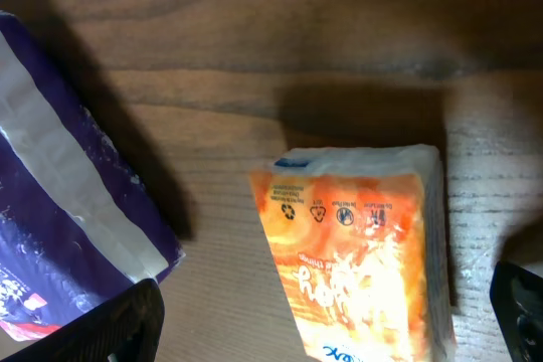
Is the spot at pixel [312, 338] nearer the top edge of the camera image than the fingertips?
no

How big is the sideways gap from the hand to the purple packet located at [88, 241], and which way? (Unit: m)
0.090 m to the left

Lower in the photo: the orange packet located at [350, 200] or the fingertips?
the fingertips

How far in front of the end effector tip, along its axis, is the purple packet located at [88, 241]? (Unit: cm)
~3.3 cm

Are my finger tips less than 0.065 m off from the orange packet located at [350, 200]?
yes

